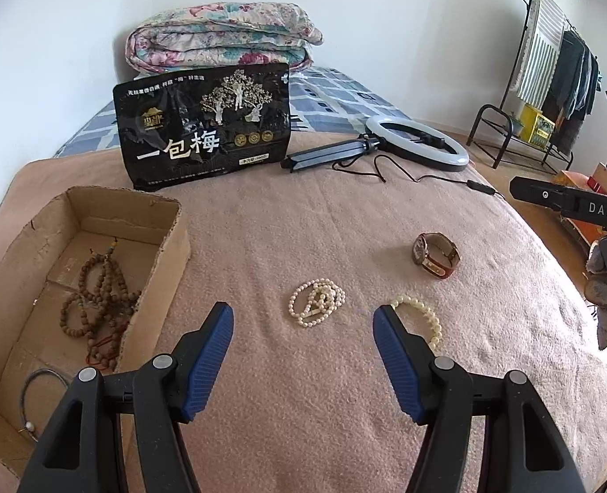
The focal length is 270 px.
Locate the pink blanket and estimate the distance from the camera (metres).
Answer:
(300, 208), 0.329 metres

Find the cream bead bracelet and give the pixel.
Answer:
(422, 316)

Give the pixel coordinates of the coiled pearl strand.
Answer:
(316, 301)

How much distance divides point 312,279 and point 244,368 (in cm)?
10.6

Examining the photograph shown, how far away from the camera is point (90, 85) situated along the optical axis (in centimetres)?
51.3

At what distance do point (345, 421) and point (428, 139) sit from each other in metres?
0.616

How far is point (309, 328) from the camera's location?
21.9 cm

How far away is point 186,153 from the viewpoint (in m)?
0.315

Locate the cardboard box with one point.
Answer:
(4, 309)

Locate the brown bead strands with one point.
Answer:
(99, 300)

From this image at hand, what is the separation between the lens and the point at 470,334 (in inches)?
8.85

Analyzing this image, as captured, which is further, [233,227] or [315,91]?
[315,91]

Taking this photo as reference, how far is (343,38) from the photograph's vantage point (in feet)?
3.919

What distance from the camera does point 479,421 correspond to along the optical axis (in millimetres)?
163

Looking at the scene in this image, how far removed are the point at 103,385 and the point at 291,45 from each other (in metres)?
1.095

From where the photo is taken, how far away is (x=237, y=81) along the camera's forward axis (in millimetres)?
290

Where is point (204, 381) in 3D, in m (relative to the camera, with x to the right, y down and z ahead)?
(-0.032, 0.044, 0.076)

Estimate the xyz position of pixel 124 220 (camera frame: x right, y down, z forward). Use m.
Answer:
(-0.184, -0.025, 0.236)

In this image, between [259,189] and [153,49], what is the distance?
84.6 cm

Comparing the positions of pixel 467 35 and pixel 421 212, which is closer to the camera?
pixel 421 212

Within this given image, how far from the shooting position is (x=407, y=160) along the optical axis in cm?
47.7

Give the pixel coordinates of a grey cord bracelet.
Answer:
(41, 384)

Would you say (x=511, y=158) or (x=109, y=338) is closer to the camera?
(x=109, y=338)
